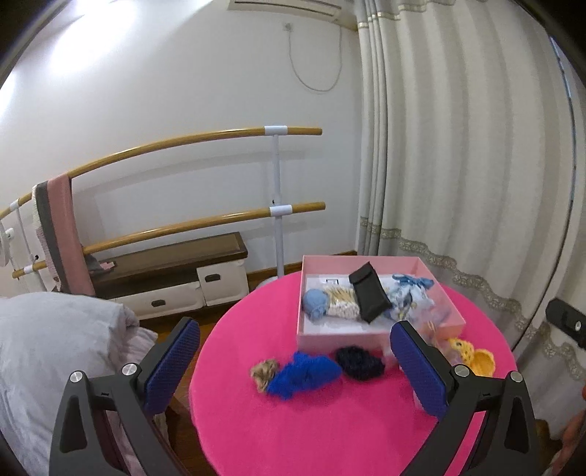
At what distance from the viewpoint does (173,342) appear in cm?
8.2

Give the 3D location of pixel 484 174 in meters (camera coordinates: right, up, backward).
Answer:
(0.858, 0.358, -0.733)

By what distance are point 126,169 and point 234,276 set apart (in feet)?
3.329

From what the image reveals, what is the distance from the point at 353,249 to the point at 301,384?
190.3 cm

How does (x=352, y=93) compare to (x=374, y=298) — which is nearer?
(x=374, y=298)

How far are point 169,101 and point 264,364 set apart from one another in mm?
1507

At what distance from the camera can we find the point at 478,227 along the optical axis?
0.845 meters

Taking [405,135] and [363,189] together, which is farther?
[363,189]

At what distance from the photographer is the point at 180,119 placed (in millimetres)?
1127

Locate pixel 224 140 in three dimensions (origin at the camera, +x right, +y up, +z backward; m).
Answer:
(-0.445, 0.722, -1.304)

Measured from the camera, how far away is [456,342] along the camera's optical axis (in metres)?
0.277

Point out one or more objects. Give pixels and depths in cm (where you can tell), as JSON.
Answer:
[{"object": "round pink table", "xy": [330, 421], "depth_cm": 23.0}, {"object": "pink cardboard box", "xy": [381, 331]}]

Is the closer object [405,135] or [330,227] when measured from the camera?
[405,135]

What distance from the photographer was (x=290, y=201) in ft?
5.494

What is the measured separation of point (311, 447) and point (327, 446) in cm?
1.9

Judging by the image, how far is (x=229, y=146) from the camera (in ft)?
4.385

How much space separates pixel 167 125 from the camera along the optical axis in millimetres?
1109

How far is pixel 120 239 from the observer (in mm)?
1020
